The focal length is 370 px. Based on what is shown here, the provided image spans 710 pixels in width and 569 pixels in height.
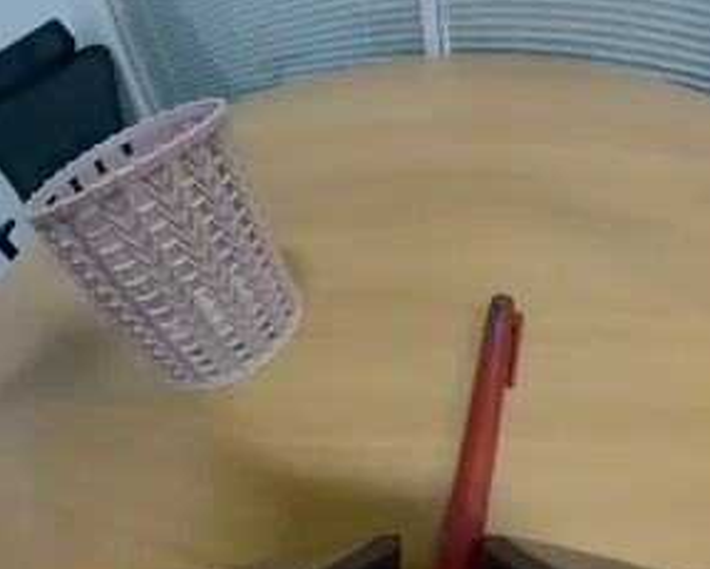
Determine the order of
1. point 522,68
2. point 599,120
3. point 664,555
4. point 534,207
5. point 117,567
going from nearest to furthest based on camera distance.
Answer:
point 664,555
point 117,567
point 534,207
point 599,120
point 522,68

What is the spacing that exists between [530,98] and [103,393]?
0.484 m

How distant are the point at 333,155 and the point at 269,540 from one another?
313mm

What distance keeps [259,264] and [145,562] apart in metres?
0.126

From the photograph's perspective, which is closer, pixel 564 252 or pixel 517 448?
pixel 517 448

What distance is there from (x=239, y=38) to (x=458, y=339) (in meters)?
1.118

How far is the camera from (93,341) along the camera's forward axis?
0.745ft

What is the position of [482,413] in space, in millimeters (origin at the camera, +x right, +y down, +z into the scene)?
(43, 44, 118)

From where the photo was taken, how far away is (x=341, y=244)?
23.2 centimetres

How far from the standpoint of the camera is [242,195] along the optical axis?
0.149m

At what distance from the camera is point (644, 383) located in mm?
114

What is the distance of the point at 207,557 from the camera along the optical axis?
110 mm

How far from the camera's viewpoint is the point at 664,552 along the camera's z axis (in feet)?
0.228

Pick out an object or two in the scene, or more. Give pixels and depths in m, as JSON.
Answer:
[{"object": "pen", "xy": [480, 455], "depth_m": 0.107}, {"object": "basket", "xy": [172, 247], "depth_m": 0.129}]

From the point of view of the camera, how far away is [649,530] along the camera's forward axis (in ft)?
0.250

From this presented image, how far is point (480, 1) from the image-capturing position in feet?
2.080

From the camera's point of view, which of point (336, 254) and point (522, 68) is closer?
point (336, 254)

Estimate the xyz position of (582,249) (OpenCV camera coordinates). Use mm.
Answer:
(121, -23, 181)
